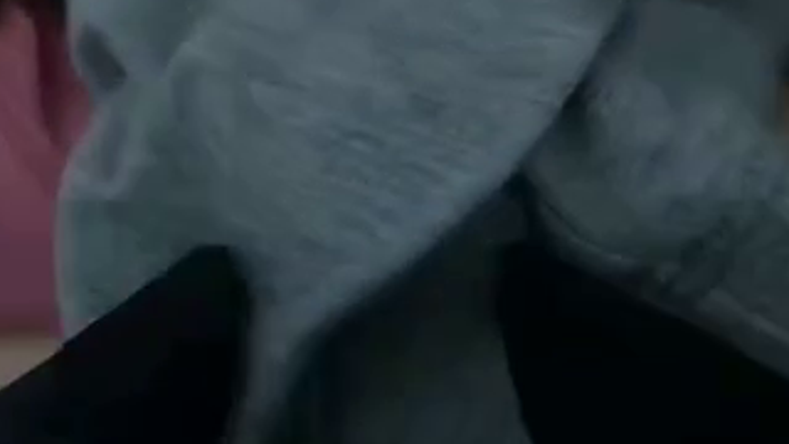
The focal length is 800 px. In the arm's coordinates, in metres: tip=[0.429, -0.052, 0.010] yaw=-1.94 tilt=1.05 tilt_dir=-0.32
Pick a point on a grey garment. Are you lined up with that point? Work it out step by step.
Grey garment: at (361, 107)
Going straight down, the gripper lands at: (369, 269)
Offset right in the image: about 0.000 m
Offset up in the image: about 0.017 m
Image right, in the arm's axes = (cos(yaw), sin(yaw)) = (cos(-1.94), sin(-1.94)) = (-0.361, -0.933)
Image up, in the arm's axes = (-sin(yaw), cos(yaw)) = (0.933, -0.361)
Move = offset right * image right + offset up * image up = 0.000 * (-0.361, -0.933) + 0.017 * (0.933, -0.361) = (0.016, -0.006) m
Target = tip + move = (0.429, -0.052) + (0.016, -0.006) = (0.445, -0.058) m
Distance to move = sqrt(0.016^2 + (-0.006)^2) = 0.017 m
Lined up (within 0.02 m)? 0.017 < 0.02, so yes
